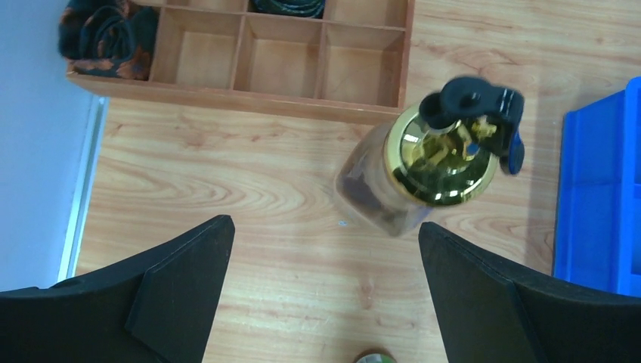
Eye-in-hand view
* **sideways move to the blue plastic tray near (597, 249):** 24.4 cm right
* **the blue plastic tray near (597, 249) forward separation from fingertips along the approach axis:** 6.5 cm
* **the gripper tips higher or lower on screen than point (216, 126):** lower
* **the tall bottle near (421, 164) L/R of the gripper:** right
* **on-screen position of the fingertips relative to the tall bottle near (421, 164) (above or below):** below
